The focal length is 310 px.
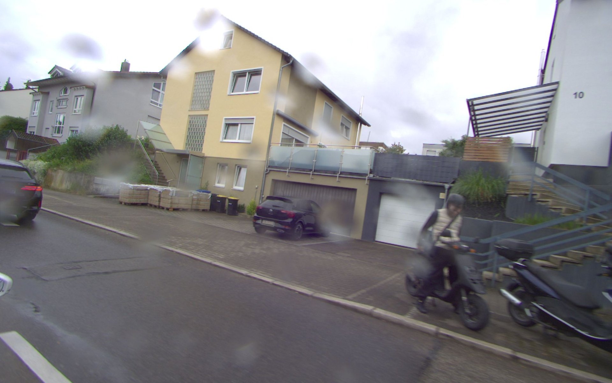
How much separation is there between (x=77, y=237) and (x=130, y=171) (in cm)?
1370

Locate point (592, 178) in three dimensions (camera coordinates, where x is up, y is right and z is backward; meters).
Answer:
(0.65, 9.17, -10.13)

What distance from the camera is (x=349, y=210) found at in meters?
14.7

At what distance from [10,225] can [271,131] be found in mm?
11693

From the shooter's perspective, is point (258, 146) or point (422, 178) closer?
point (422, 178)

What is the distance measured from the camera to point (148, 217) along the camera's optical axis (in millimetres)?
12349

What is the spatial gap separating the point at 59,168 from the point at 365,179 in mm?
18796

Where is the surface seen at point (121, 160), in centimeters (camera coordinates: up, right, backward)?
(249, -1200, -2027)

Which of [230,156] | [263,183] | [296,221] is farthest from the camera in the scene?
[230,156]

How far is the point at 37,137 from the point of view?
29970mm

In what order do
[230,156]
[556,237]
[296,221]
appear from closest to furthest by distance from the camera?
[556,237], [296,221], [230,156]

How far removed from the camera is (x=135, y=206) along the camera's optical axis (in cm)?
1529

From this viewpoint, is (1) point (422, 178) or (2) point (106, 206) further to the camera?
(2) point (106, 206)

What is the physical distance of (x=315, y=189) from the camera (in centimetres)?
1579

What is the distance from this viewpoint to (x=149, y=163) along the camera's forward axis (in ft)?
70.1

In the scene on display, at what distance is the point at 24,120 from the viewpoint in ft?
115

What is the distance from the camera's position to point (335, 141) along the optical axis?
933 inches

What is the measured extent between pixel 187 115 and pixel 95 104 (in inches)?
529

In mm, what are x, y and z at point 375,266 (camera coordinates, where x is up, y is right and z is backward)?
(-1671, 1791, -8219)

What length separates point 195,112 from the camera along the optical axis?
2058 cm

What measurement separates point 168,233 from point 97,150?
48.6 feet

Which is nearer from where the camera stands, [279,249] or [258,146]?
[279,249]

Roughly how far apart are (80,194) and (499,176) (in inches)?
806
